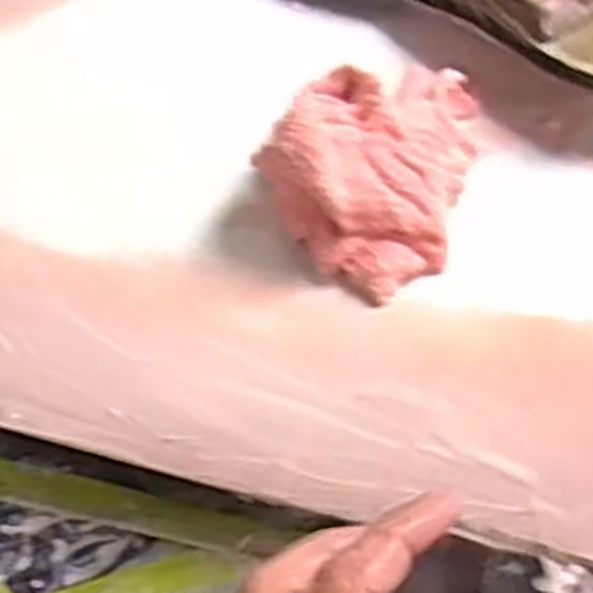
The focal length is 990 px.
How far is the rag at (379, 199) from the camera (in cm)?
42.0
